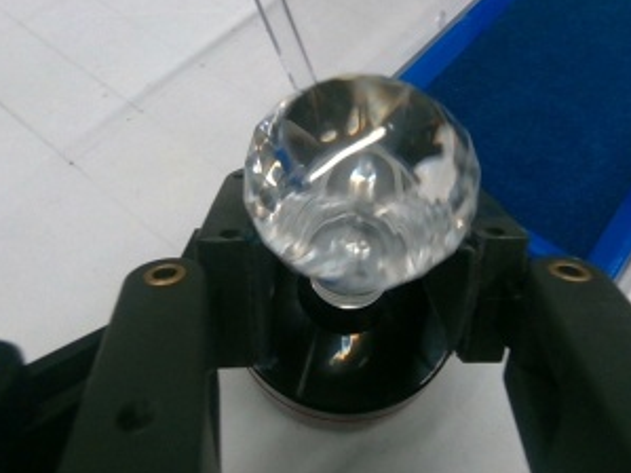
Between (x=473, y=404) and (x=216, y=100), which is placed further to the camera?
(x=216, y=100)

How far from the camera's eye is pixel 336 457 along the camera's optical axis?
110 mm

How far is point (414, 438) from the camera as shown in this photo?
11.2 centimetres

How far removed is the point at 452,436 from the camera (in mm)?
112

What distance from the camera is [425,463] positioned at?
0.109 metres

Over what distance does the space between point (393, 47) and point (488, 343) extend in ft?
0.432

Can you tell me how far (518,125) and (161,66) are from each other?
0.131m

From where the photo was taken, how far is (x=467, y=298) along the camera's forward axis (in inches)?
3.24

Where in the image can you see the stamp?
[359,191]

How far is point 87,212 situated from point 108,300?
3.3 cm

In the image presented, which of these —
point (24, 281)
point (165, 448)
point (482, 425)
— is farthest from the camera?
point (24, 281)

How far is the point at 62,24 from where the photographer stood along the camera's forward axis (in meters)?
0.191

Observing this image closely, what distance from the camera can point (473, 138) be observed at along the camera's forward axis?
0.136 metres

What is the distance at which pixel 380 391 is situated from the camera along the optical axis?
0.304 ft

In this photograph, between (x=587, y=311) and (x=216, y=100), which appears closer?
(x=587, y=311)

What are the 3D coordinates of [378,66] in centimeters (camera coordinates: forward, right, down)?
(17.2, 2.4, -6.4)

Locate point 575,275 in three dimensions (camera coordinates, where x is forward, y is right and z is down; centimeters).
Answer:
(7.7, 4.4, 0.7)

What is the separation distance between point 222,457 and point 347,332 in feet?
0.158
